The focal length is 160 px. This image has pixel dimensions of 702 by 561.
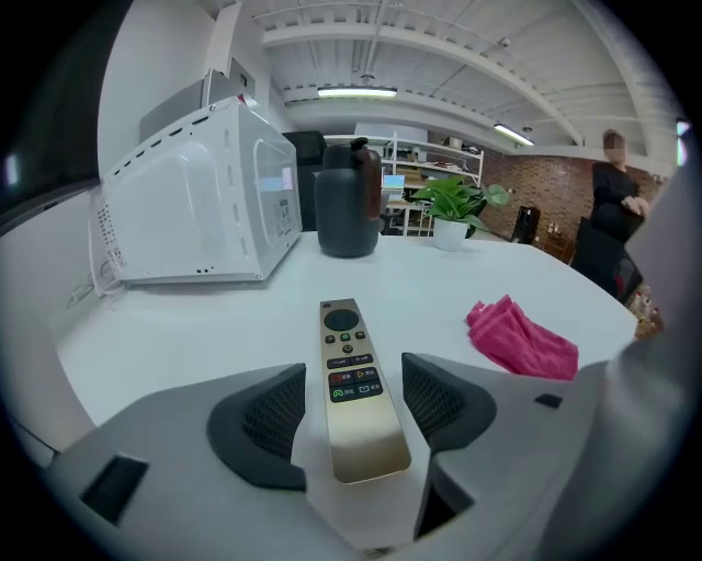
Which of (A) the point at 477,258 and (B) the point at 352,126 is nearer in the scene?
(A) the point at 477,258

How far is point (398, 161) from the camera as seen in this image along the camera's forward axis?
260.1cm

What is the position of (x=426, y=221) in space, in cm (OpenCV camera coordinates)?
(152.3, -115.0, 318.1)

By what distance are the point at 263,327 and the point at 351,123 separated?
4.293 meters

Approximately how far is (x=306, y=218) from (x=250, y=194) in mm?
663

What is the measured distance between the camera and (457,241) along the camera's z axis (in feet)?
1.332

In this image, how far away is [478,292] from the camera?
24.3cm

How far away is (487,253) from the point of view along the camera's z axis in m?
0.426

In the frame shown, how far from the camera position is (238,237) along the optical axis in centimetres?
18.8

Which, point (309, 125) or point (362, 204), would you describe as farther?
point (309, 125)

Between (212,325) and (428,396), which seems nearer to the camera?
(428,396)

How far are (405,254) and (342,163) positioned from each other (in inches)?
9.49

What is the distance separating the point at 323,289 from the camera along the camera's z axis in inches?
9.33

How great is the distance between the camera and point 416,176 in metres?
2.755

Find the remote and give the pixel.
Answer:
(349,375)

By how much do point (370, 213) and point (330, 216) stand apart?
0.085 metres

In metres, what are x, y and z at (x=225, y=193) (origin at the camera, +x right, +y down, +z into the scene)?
(-0.154, -0.102, 0.158)

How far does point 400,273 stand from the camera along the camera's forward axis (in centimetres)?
28.4
